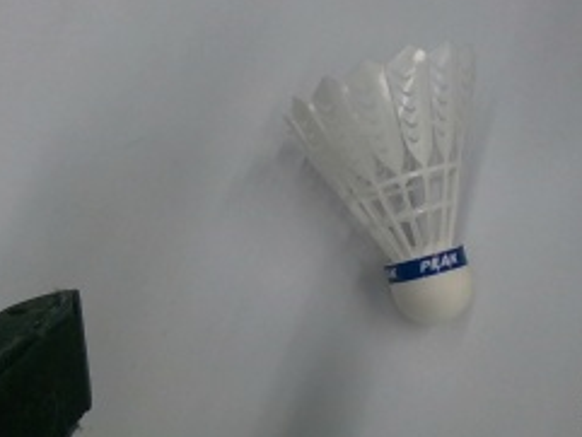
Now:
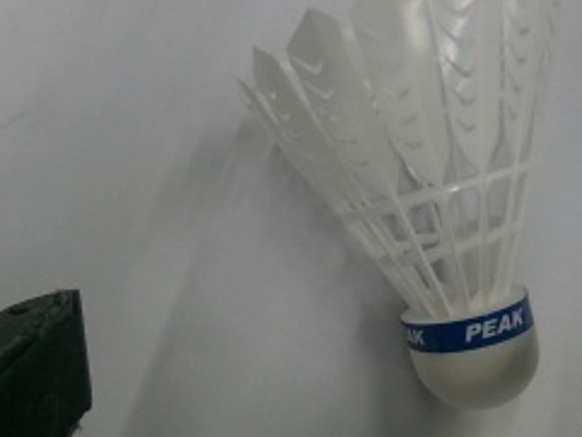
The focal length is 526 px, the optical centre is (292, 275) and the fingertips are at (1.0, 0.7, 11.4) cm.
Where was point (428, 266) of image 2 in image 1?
[396, 226]
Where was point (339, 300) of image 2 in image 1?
[345, 260]
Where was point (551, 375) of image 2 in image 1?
[490, 309]
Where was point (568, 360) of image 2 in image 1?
[507, 296]
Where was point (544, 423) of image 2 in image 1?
[485, 341]
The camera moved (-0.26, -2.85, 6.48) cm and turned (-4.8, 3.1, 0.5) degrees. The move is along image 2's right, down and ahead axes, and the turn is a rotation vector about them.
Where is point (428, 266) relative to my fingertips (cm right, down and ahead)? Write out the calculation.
Same point in image 1: (396, 226)
Lens distortion: small
With the camera's turn undone = (396, 226) rotated by (4.8, -3.1, -0.5) degrees = (367, 181)
Shift in y = 181 - 266 = -85 px
Pixels from centre = 181 - 275 = -94 px
Depth = (focal length × move down - pixels from centre × move ahead) / shift = (526 × (-2.85) - (-94) × 6.48) / (-85) = (-1499.1 - (-609.12)) / (-85) = -889.98 / (-85) = 10.5 cm
Right of the camera = (x - centre x) × depth / focal length = (428 - 292) × 10.5 / 526 = 2.7 cm
Down from the camera = (y - centre y) × depth / focal length = (266 - 275) × 10.5 / 526 = -0.2 cm
Offset = (right, down, depth) - fingertips = (2.7, -0.2, 10.5) - (1.0, 0.7, 11.4) = (1.7, -0.9, -0.9) cm
Between the fingers? maybe
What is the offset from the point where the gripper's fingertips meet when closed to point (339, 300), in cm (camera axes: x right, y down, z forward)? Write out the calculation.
Same point in image 1: (345, 260)
Lens distortion: small
With the camera's turn undone = (345, 260) rotated by (4.8, -3.1, -0.5) degrees = (316, 215)
Shift in y = 215 - 300 = -85 px
Pixels from centre = 215 - 275 = -60 px
Depth = (focal length × move down - pixels from centre × move ahead) / shift = (526 × (-2.85) - (-60) × 6.48) / (-85) = (-1499.1 - (-388.8)) / (-85) = -1110.3 / (-85) = 13.1 cm
Right of the camera = (x - centre x) × depth / focal length = (339 - 292) × 13.1 / 526 = 1.2 cm
Down from the camera = (y - centre y) × depth / focal length = (300 - 275) × 13.1 / 526 = 0.6 cm
Offset = (right, down, depth) - fingertips = (1.2, 0.6, 13.1) - (1.0, 0.7, 11.4) = (0.2, -0.1, 1.7) cm
Between the fingers? no
